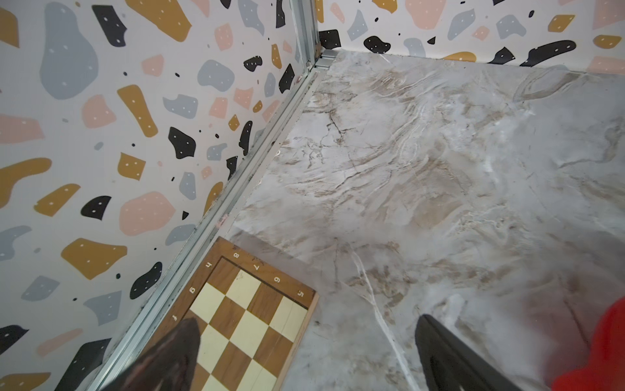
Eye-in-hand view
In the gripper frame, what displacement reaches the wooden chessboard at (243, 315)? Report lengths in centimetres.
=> Left 5.8 cm / down 8.4 cm / forward 7.1 cm
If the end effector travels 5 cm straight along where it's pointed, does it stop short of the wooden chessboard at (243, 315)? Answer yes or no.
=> Yes
